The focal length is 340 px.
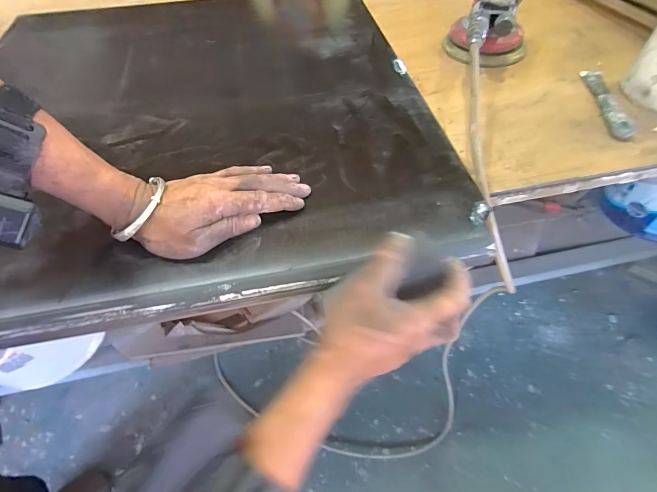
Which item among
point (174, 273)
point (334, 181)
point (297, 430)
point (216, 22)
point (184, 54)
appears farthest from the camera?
point (216, 22)

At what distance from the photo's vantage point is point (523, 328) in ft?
3.422

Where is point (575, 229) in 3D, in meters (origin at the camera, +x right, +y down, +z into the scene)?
(0.686, -0.045, 0.947)

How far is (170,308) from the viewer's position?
0.271 metres

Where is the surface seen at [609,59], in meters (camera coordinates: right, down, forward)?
(0.391, -0.261, 0.475)

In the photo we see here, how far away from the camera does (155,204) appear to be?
27.1 centimetres

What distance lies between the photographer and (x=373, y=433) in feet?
2.912

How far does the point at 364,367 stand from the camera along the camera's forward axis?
0.787 ft

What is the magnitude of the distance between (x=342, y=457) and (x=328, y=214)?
0.782m

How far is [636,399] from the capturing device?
90.9 centimetres

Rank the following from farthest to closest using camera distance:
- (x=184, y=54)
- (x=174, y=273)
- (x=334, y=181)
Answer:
1. (x=184, y=54)
2. (x=334, y=181)
3. (x=174, y=273)

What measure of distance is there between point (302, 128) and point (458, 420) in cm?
87.0

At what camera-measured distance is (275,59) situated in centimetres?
47.5

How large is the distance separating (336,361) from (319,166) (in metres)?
0.199

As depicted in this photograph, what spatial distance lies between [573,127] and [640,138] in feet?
0.217

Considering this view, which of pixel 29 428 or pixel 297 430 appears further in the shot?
pixel 29 428

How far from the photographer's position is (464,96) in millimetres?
434

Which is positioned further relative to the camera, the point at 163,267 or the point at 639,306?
the point at 639,306

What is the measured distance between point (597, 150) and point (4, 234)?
536mm

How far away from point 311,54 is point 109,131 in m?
0.280

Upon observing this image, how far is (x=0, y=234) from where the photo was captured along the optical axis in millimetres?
226

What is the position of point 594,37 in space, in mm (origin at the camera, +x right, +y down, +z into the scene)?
(402, -315, 515)

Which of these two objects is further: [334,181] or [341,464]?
[341,464]
